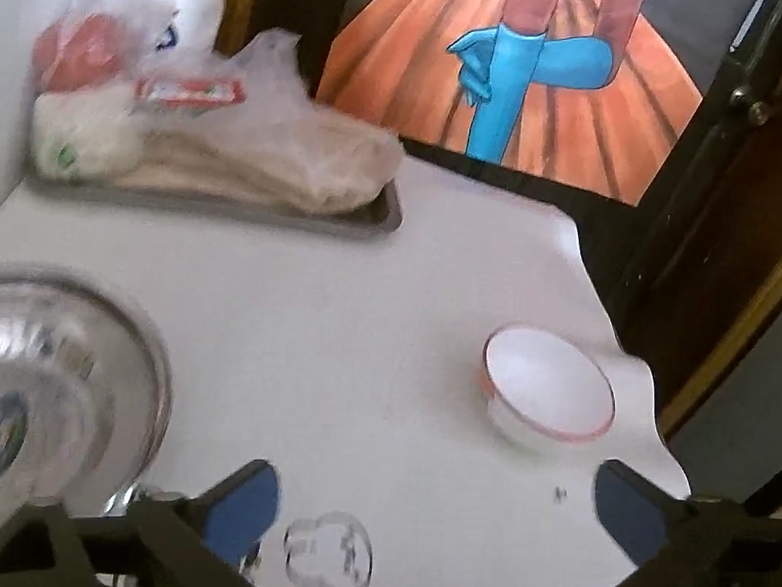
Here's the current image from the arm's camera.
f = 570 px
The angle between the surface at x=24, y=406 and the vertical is 88°.
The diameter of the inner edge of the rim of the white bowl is 82 mm.
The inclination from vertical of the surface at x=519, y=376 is 56°.
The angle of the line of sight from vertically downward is 54°.
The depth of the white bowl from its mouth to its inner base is 23 mm.
